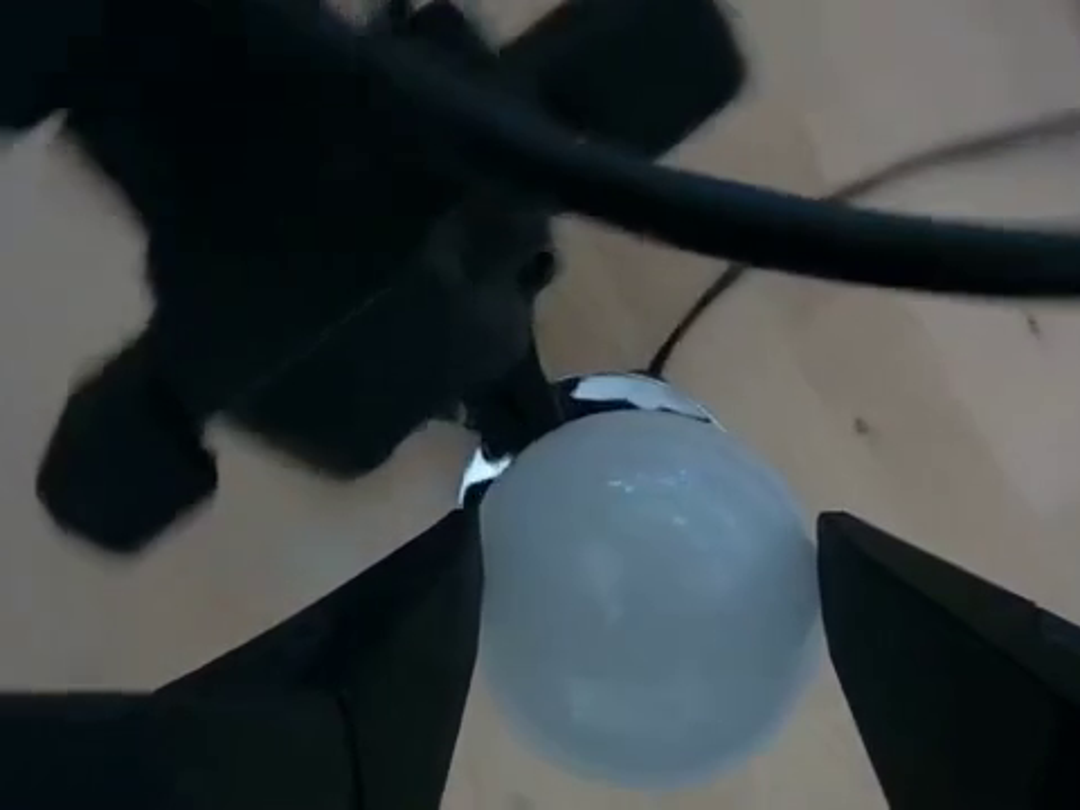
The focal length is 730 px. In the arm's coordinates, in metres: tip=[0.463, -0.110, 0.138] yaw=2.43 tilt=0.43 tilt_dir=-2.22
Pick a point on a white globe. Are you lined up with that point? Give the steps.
White globe: pixel (649, 610)
Where the gripper would land: (647, 532)
Error right in the image ≈ 0.001 m
Error up in the image ≈ -0.011 m
Image right, in the arm's axes = (cos(yaw), sin(yaw)) = (cos(2.43), sin(2.43)) = (-0.757, 0.653)
Image up, in the arm's axes = (-sin(yaw), cos(yaw)) = (-0.653, -0.757)
Move = error right * image right + error up * image up = 0.001 * (-0.757, 0.653) + (-0.011) * (-0.653, -0.757) = (0.006, 0.009) m
Target = tip + move = (0.463, -0.110) + (0.006, 0.009) = (0.469, -0.101) m
Length of the move = sqrt(0.006^2 + 0.009^2) = 0.011 m
Lined up (within 0.02 m)? 0.011 < 0.02, so yes
